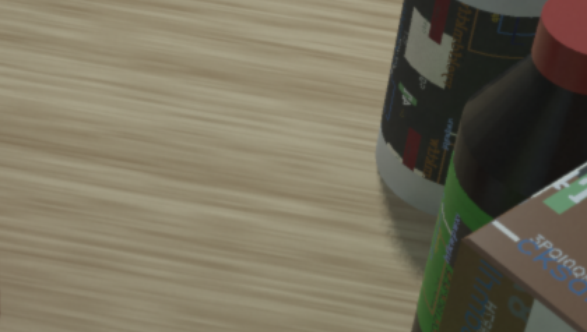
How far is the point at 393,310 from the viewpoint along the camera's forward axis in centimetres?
53.4

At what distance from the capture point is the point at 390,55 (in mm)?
635

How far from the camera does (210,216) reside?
55.8cm

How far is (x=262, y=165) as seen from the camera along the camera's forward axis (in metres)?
0.580

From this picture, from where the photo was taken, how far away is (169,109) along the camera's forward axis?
1.961 feet

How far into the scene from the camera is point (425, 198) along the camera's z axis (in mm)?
567
